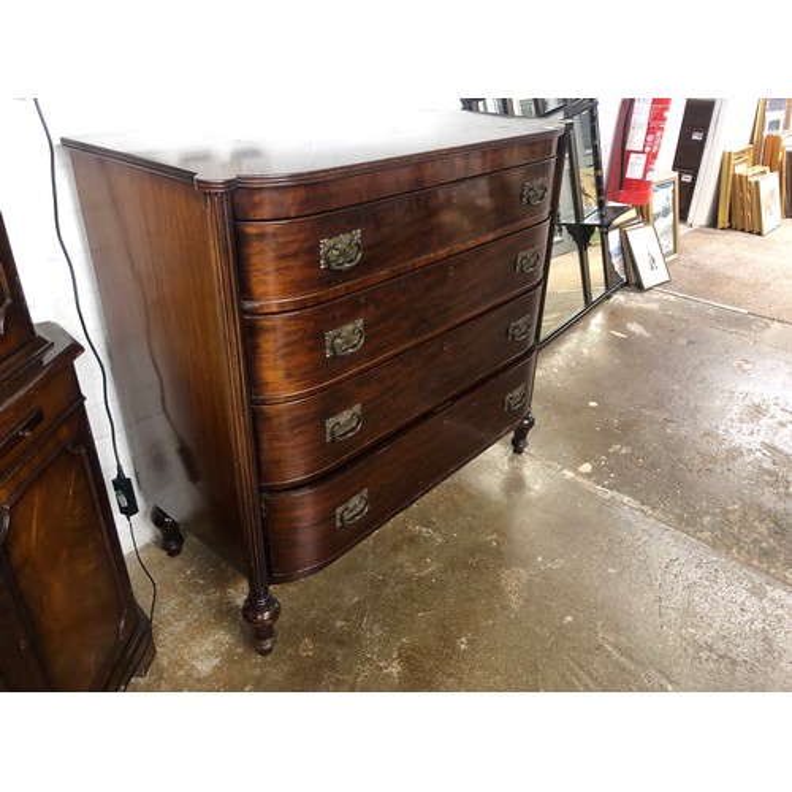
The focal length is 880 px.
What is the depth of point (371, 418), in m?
2.190
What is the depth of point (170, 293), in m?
1.962
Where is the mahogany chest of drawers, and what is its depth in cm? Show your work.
Position in the image: (319, 320)
Endpoints: (143, 482), (533, 121)
Apparent span = √((533 - 143)² + (482 - 121)²) = 531 px
Actual span ≈ 125.0 cm
Depth = focal length · actual span / apparent span = 880 · 125.0 / 531 = 207.2 cm
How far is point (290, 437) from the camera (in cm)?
202.1
